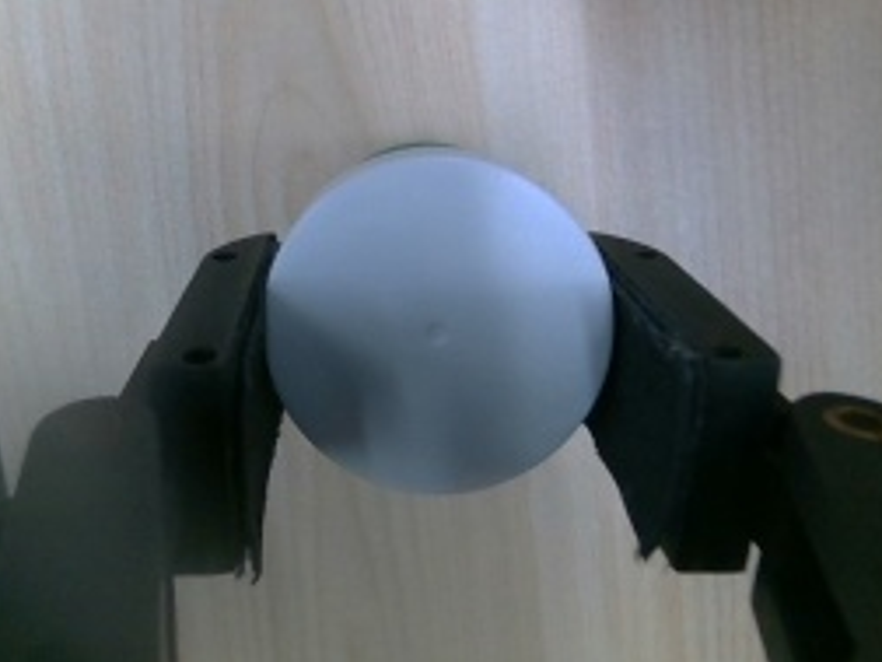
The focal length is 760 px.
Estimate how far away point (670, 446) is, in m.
0.072
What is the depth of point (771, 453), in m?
0.070
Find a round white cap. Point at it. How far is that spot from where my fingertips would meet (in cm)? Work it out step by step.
Where the fingertips would meet: at (418, 306), depth ≈ 11.2 cm
Round white cap: at (435, 316), depth ≈ 7.4 cm
Forward = object depth − fingertip depth = 7.4 − 11.2 = -3.8 cm
Right of the fingertips ≈ -0.1 cm
Down from the fingertips ≈ -0.2 cm
Straight-line distance = √(forward² + right² + down²) = √((-3.8)² + (-0.1)² + (-0.2)²) = 3.8 cm
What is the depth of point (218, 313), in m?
0.082
